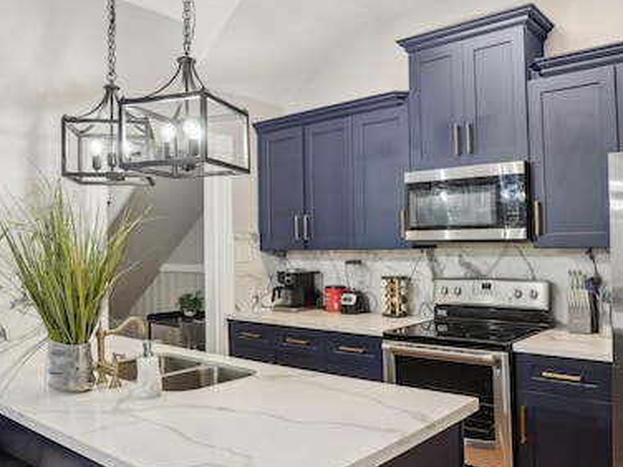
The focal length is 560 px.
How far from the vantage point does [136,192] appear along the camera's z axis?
15.6 feet

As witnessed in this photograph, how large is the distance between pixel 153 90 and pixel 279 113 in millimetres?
1051

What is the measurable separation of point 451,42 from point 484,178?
80 centimetres

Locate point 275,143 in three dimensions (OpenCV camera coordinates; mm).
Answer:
(-253, -665, 4158)

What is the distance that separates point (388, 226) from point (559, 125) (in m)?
1.19

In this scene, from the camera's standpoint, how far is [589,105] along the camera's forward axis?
262 centimetres

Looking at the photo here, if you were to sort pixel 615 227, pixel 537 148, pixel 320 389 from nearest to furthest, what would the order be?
pixel 320 389, pixel 615 227, pixel 537 148

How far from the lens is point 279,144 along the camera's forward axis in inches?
163

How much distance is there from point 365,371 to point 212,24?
2.41m

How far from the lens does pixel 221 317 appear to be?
3.94 metres

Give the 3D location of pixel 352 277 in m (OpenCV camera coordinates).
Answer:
(0.30, 0.32, 4.03)

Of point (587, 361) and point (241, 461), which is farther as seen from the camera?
point (587, 361)

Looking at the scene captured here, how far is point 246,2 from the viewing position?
11.6ft

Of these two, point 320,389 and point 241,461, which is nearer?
point 241,461

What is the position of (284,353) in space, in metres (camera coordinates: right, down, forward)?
(-0.17, 0.77, 3.59)

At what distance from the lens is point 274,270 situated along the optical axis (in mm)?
4360

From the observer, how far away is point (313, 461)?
4.00ft

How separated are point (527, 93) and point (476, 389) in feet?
5.06

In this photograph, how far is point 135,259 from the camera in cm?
567

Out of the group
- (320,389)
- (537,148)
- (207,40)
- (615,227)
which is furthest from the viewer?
(207,40)

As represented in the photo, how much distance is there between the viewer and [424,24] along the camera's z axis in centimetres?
366

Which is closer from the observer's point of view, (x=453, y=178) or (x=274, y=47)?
(x=453, y=178)

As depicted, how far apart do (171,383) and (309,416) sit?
2.87 ft
